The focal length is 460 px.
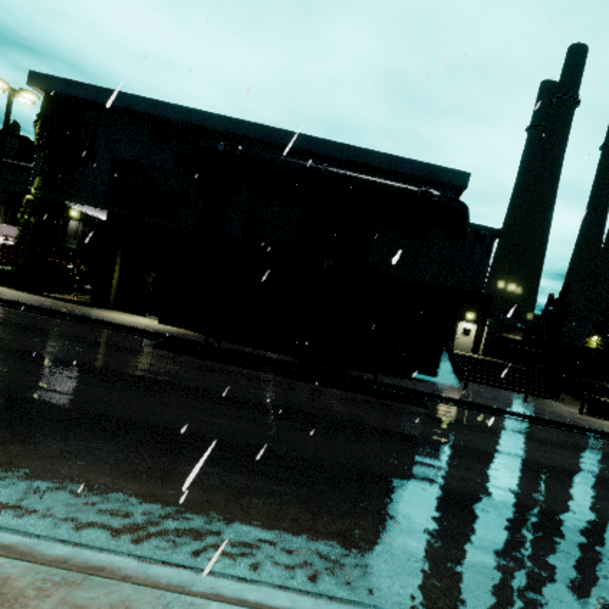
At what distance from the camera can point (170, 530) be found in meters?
5.33

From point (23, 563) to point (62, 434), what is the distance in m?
4.03

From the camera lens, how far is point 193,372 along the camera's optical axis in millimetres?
14746

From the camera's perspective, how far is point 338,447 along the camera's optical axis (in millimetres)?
9668

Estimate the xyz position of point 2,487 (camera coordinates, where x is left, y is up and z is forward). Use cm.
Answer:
(349, -219, 576)

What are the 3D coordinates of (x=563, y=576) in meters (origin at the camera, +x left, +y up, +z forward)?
(-3.55, -3.74, 5.57)

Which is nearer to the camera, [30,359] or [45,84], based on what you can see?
[30,359]

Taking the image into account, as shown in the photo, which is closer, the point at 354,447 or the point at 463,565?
the point at 463,565

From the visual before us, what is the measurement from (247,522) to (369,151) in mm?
20474

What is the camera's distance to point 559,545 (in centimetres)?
654

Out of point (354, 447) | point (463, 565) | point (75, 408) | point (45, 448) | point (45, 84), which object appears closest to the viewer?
point (463, 565)

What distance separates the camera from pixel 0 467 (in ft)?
20.6

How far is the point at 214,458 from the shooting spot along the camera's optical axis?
7.80 meters

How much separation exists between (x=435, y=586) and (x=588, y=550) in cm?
345

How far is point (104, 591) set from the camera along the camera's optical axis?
379cm

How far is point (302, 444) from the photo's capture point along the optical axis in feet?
30.9

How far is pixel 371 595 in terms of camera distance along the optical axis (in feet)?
15.1

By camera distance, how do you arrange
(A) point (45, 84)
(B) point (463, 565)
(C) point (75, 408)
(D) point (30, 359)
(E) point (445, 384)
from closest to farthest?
(B) point (463, 565) < (C) point (75, 408) < (D) point (30, 359) < (E) point (445, 384) < (A) point (45, 84)

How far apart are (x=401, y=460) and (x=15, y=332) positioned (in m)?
12.8

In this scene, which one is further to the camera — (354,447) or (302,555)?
(354,447)

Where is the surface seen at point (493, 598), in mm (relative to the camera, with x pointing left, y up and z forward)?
(-2205, -3447, 4844)

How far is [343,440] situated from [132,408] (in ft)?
14.8

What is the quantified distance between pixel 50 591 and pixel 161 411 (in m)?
6.35
